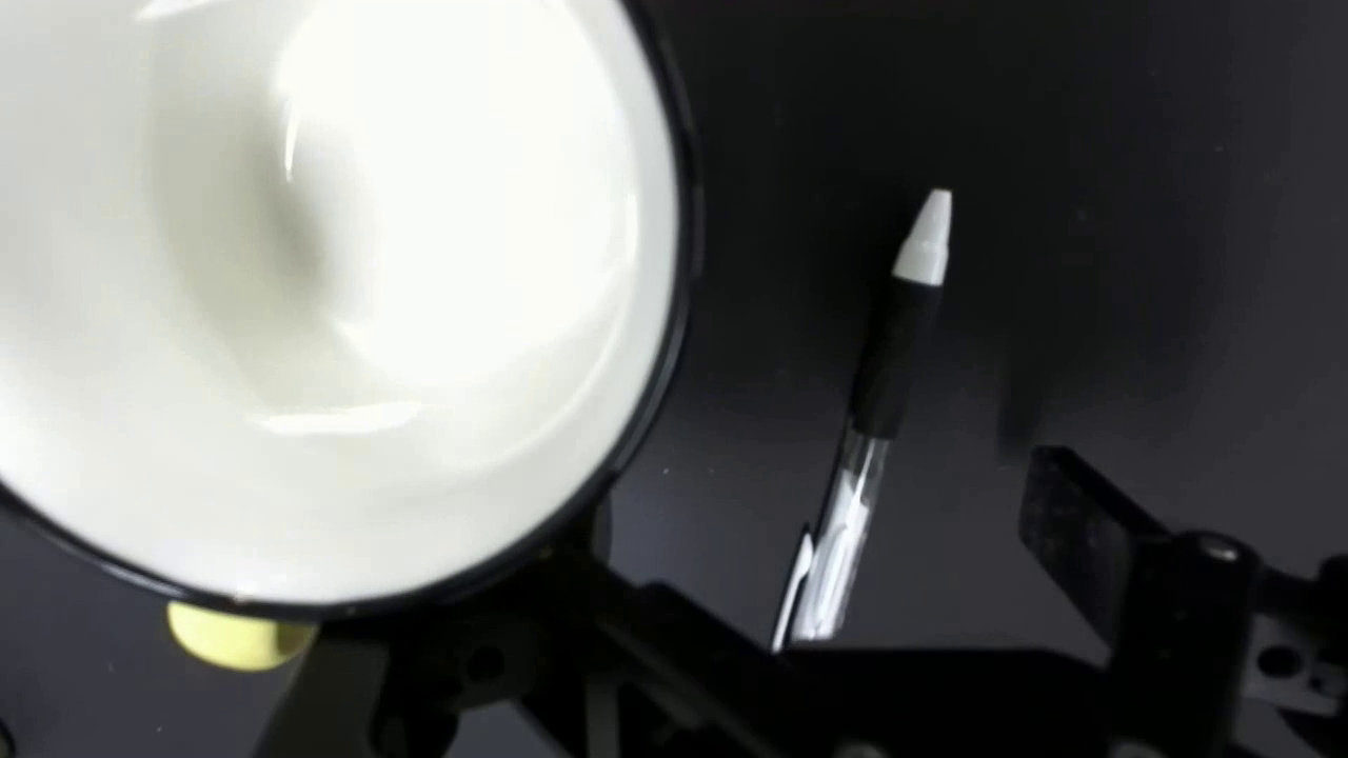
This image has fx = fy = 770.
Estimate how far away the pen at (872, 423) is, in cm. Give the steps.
True size ≈ 1.2 cm
Opposite edges: (847, 416), (897, 431)
Size in pixels = √((897 − 847)² + (431 − 416)²) = 52 px
Depth = focal length × true size ÷ size in pixels = 770 × 1.2 ÷ 52 = 17.8 cm
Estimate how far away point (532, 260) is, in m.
0.162
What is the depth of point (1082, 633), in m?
0.199
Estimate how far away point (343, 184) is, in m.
0.158
